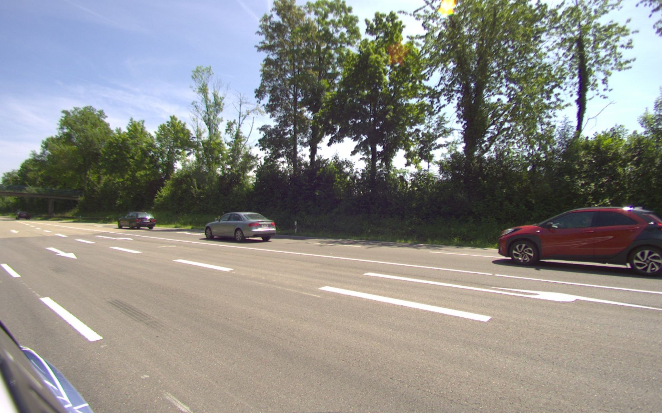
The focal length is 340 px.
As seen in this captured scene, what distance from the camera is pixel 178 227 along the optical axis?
3425 centimetres

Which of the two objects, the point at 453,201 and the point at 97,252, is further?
the point at 453,201

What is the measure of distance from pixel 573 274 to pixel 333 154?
857 inches

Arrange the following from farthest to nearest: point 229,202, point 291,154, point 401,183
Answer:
1. point 229,202
2. point 291,154
3. point 401,183

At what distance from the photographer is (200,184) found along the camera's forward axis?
4089 cm

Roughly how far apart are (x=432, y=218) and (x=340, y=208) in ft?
26.3

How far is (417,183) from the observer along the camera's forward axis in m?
24.1

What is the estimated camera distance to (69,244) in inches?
652

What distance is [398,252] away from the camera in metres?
12.8

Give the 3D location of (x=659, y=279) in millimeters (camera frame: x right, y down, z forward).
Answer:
(6940, 1501, 7158)

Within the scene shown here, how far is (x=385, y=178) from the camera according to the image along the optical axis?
23754mm

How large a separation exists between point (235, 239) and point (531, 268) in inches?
486

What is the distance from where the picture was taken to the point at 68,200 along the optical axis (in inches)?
2942

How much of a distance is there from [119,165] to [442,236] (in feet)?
167

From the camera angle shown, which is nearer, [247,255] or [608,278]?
[608,278]

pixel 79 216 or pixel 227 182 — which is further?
pixel 79 216

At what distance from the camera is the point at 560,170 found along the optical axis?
17290 mm

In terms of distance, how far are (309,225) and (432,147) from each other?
1038 centimetres

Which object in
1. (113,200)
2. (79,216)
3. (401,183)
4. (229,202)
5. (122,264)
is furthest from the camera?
(79,216)

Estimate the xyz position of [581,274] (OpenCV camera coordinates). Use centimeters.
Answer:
(585, 154, 786)

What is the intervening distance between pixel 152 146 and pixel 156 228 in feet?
84.5

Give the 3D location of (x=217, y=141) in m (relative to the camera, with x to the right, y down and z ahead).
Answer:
(-13.27, -7.58, 42.00)

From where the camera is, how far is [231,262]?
33.4 feet
